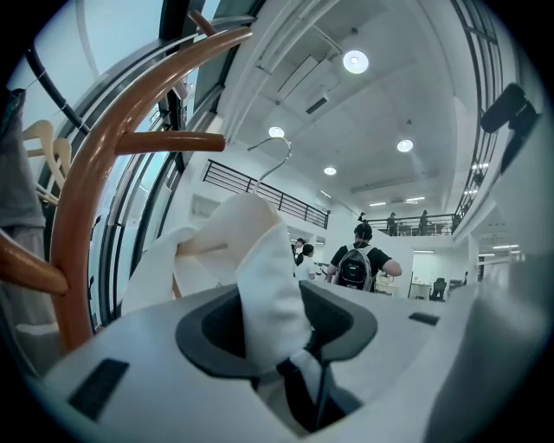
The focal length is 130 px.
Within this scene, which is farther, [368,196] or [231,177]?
[368,196]

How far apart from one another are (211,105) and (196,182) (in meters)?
2.154

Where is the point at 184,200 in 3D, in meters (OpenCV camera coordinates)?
(-2.110, -0.457, 2.695)

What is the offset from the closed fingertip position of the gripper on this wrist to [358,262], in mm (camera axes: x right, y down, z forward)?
(787, 355, 982)

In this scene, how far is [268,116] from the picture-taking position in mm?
3901

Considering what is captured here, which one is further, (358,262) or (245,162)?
(245,162)

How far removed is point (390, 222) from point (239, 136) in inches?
345.01

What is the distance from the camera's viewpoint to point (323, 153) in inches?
205.31

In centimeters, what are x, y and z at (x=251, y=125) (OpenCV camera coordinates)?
(-88.8, -352.8, 425.6)

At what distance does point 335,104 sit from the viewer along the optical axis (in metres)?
3.140

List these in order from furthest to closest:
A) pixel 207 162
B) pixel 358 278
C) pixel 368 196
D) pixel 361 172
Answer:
pixel 368 196 > pixel 361 172 > pixel 207 162 > pixel 358 278

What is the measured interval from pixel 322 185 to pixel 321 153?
2.099m

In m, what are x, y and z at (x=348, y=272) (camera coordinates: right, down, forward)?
(0.710, 0.509, 1.126)

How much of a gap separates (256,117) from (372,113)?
4.010 m

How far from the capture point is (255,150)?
4.909 meters

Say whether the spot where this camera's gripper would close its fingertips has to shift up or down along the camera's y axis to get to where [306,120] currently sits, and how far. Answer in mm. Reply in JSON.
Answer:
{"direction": "up", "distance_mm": 3565}

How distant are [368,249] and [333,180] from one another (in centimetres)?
641.9

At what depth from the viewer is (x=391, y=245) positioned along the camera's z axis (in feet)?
14.630

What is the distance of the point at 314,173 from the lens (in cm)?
636.8

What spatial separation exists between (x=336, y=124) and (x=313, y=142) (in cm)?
115.6

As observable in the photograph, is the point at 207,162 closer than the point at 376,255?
No

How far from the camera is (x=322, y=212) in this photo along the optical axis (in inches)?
269.82

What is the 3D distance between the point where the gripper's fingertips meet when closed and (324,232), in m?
7.337

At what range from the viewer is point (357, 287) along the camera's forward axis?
1.016 m

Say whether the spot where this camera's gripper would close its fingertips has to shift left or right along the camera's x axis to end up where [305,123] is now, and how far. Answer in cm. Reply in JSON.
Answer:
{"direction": "right", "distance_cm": 109.5}

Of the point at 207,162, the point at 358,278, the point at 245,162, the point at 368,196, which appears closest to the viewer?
the point at 358,278

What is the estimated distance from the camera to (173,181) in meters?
2.360
